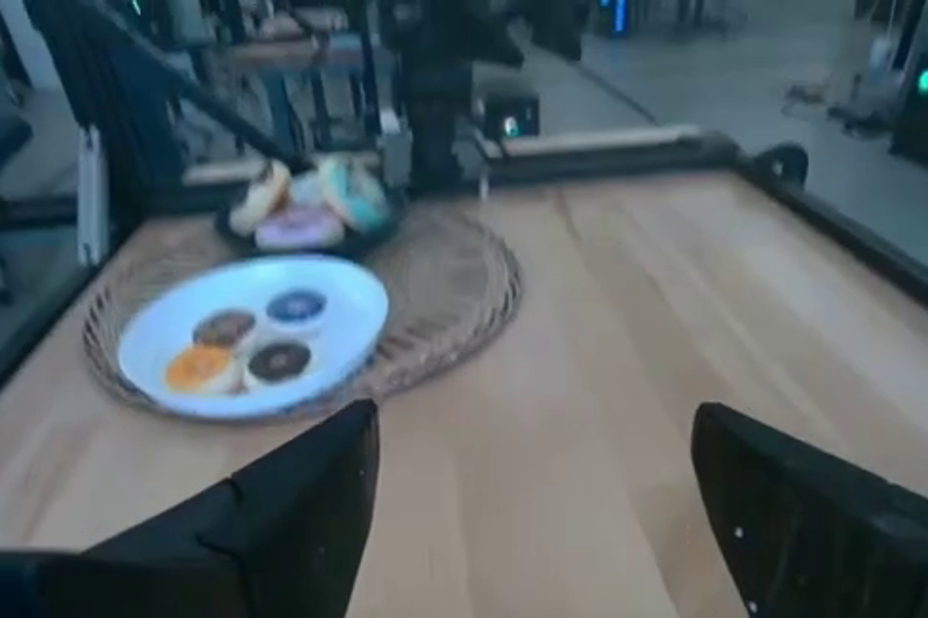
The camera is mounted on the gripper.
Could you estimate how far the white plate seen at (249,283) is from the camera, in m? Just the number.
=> 0.53
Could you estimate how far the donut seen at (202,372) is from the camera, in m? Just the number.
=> 0.41
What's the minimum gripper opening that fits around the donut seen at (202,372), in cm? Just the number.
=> 5
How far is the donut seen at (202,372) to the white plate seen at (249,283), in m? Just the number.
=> 0.14
